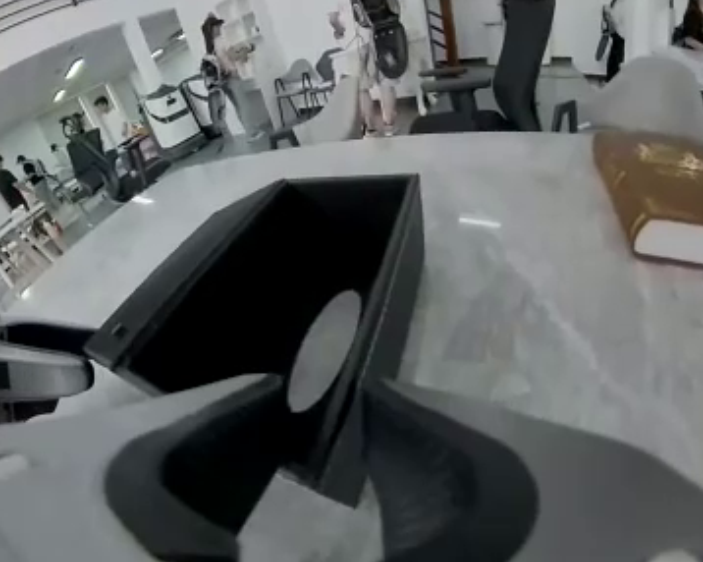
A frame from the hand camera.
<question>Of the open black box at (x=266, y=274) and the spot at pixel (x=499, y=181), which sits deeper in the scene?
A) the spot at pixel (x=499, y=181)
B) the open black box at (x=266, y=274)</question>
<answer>A)</answer>
